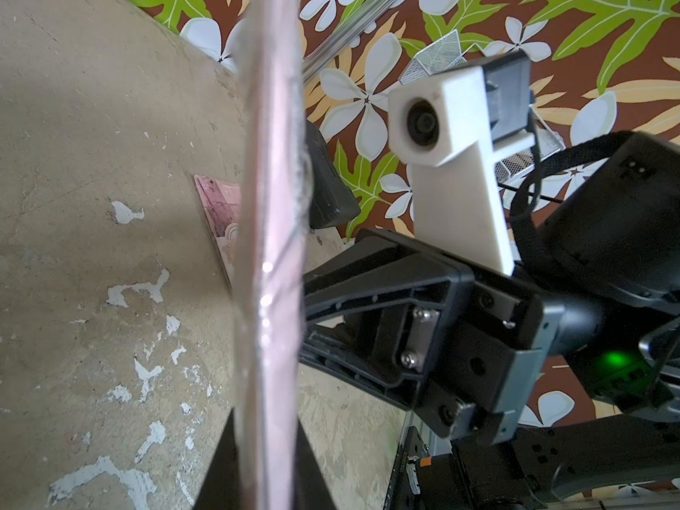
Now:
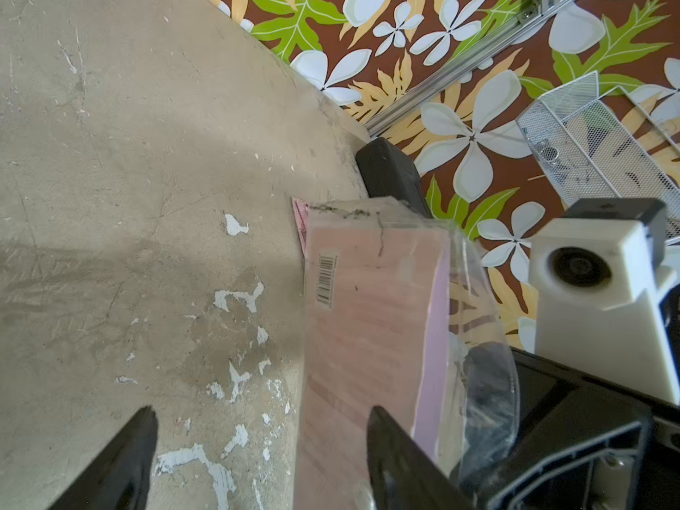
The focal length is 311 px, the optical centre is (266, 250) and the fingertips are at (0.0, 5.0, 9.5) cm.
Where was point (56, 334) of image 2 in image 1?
out of view
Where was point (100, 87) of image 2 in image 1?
out of view
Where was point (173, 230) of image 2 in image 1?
[41, 227]
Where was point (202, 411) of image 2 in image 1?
[105, 420]
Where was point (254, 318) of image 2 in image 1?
[161, 308]
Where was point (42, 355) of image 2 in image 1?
out of view
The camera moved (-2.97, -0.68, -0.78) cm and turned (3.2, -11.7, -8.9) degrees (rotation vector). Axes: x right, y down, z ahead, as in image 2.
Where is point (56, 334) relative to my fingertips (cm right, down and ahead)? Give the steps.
In image 1: out of view, so can't triangulate
Estimated depth ≈ 16.4 cm
Right of the camera ≈ -11.1 cm
Down from the camera ≈ 4.2 cm
From the fingertips = (right, down, depth) - fingertips = (-11.1, 4.2, 16.4) - (0.0, 5.0, 9.5) = (-11.1, -0.8, 6.9) cm
Is that point where the fingertips would close? no
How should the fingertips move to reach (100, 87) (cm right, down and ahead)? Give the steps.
In image 1: out of view, so can't triangulate
Estimated depth ≈ 24.0 cm
Right of the camera ≈ -12.8 cm
Down from the camera ≈ -11.8 cm
From the fingertips = (right, down, depth) - fingertips = (-12.8, -11.8, 24.0) - (0.0, 5.0, 9.5) = (-12.8, -16.8, 14.5) cm
Is that point where the fingertips would close? no
